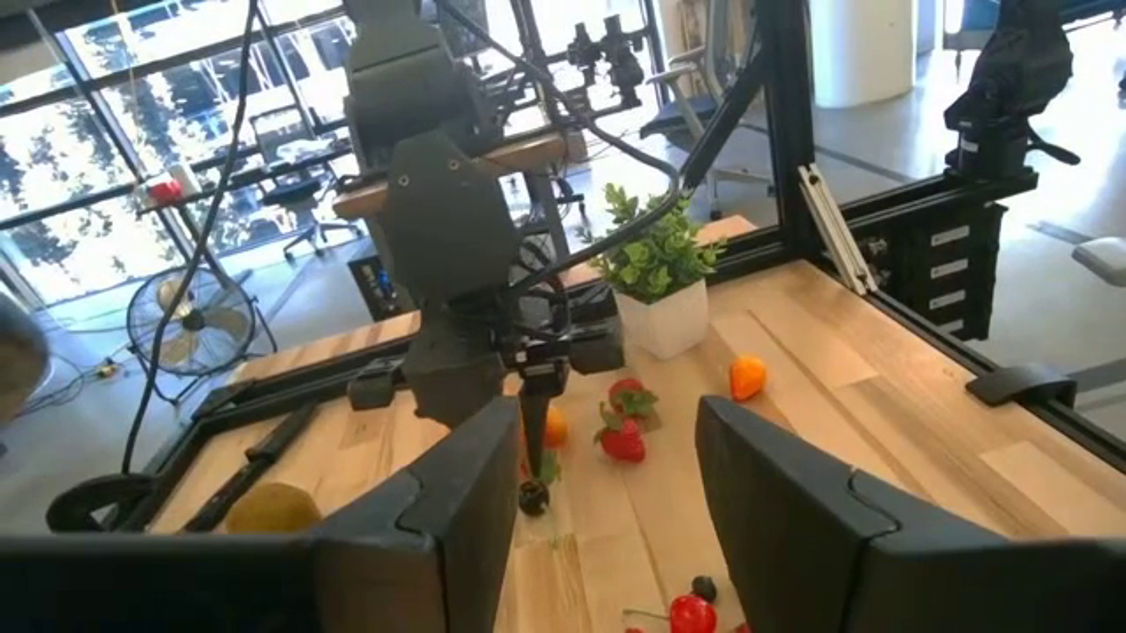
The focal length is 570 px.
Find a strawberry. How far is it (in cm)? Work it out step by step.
Position in the image: (620, 438)
Edges: (617, 460), (624, 418)
Size in the image = sqrt((624 - 617)**2 + (460 - 418)**2) = 43 px
Real size ~ 3.2 cm
Depth = focal length * real size / size in the image = 570 * 3.2 / 43 = 42.4 cm
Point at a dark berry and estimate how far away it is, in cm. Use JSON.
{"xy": [706, 589], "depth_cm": 31.9}
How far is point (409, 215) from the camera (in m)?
0.26
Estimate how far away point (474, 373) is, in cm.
29.8
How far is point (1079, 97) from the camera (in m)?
3.20
